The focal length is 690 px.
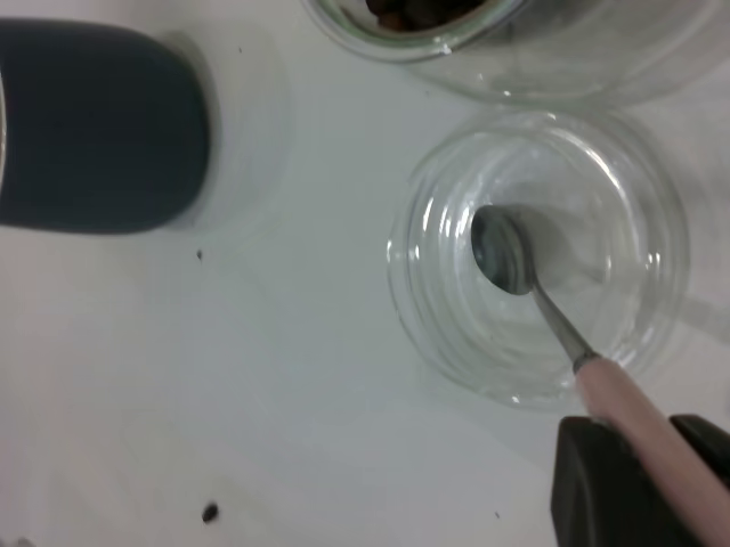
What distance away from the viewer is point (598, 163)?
195 millimetres

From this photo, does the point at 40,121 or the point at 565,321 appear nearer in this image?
the point at 565,321

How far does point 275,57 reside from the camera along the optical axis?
286 mm

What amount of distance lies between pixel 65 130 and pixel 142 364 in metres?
0.16

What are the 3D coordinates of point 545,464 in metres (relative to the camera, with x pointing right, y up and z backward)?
(0.057, -0.057, -0.214)

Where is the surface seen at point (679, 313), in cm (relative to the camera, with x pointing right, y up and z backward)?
(8.4, -0.9, -18.3)

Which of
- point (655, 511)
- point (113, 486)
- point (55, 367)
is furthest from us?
point (55, 367)

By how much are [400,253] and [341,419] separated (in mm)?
75

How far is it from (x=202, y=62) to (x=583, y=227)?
0.20m

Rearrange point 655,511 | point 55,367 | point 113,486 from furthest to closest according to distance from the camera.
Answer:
point 55,367
point 113,486
point 655,511

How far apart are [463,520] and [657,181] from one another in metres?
0.13

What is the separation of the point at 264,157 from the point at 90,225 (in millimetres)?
81

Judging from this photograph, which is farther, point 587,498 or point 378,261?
point 378,261

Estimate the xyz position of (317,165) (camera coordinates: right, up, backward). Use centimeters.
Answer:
(-1.6, 4.5, -27.4)

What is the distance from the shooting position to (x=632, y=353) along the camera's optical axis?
19.2cm

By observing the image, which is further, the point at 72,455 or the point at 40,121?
the point at 72,455

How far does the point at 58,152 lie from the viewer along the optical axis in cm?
27.0

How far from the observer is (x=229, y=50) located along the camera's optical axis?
307mm

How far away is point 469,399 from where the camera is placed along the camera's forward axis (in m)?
0.23

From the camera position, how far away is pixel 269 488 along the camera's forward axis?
31.3cm

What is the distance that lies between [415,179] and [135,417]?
0.795 feet

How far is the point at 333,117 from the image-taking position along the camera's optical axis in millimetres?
266

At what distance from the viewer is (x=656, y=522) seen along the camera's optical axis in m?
0.09
